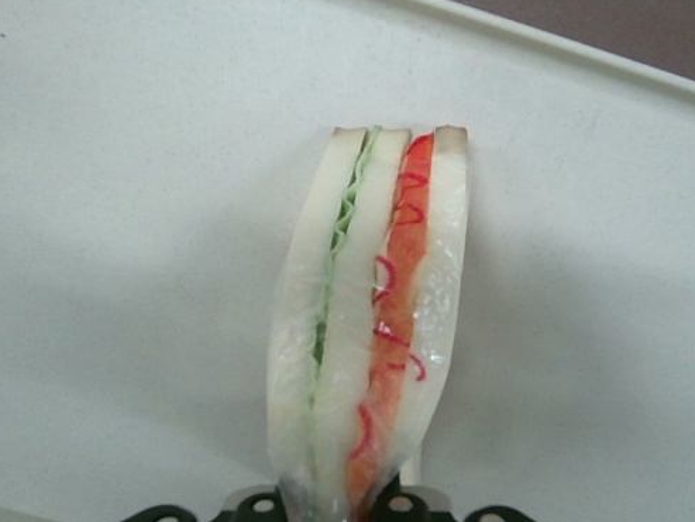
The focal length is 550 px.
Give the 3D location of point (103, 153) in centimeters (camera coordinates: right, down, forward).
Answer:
(-8.9, -3.9, 20.9)

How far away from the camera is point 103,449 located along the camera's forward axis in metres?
0.238

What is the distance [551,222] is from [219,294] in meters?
0.128

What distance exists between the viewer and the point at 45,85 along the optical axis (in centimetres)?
20.6

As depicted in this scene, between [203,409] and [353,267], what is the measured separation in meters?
0.116

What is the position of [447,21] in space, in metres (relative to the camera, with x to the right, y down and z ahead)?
(0.034, -0.080, 0.184)

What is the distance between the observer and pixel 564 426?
0.210 metres

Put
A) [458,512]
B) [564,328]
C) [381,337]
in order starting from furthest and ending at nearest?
[458,512]
[564,328]
[381,337]

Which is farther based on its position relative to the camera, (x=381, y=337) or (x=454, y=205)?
(x=454, y=205)

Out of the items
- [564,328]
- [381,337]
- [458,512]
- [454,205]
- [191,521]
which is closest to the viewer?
[191,521]

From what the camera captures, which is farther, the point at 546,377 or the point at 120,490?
the point at 120,490

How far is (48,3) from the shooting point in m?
0.199

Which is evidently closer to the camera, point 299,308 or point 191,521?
point 191,521

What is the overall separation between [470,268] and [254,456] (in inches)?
4.71

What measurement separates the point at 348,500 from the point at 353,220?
7.8 centimetres

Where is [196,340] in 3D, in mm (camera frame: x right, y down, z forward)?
(-60, 32, 221)

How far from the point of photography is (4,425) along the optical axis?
0.789 feet

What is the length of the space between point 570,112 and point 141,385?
19.6cm

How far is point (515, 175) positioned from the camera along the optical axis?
19.2 centimetres

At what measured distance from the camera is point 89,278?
0.724ft

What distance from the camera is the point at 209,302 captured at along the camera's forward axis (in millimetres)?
217

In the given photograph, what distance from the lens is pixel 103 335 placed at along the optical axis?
22.5cm

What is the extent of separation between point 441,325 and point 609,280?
93 millimetres
